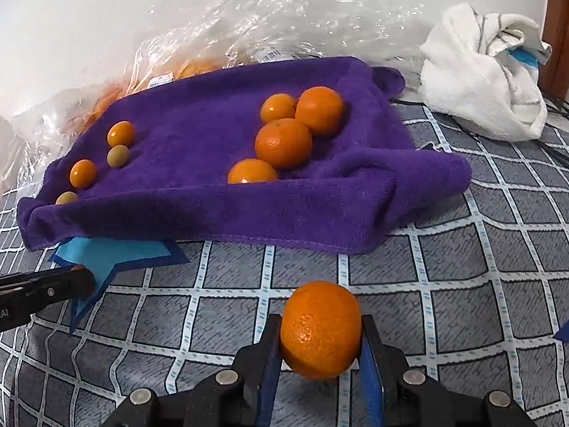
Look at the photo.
Q: In the real world, how wide is the orange near 320,327? Measure in m. Return JSON.
A: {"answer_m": 0.029}
Q: Could you estimate how far the orange near 320,327 is from the camera? Measure in m. Return JSON.
A: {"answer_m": 0.096}
Q: what is distance of the purple towel near 364,181 to the camera
Measure in m. Return JSON.
A: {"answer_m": 0.141}
